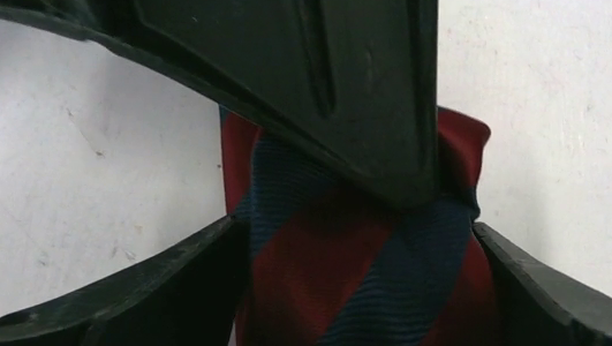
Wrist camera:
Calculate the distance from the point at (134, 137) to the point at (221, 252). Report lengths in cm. About 6.5 centimeters apart.
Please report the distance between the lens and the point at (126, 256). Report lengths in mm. It's about 161 millimeters away.
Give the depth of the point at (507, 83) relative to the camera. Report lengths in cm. Estimated at 18.5 centimeters.
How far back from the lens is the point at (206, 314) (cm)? The point at (206, 314) sits about 11.9 centimeters away.
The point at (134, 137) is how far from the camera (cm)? That's 17.4 centimeters.
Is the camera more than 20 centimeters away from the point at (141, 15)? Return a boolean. false
